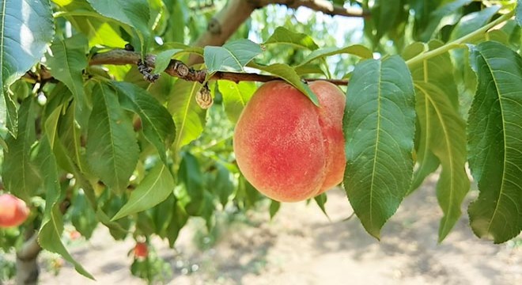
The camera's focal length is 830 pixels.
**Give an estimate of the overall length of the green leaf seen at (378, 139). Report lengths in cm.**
approximately 10.0 cm

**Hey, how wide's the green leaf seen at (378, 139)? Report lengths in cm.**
approximately 3.9 cm

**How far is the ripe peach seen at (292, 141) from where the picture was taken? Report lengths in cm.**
approximately 51.1 cm

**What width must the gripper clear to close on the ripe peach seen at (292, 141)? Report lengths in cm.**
approximately 7.5 cm

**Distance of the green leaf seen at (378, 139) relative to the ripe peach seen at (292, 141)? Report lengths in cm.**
approximately 6.3 cm

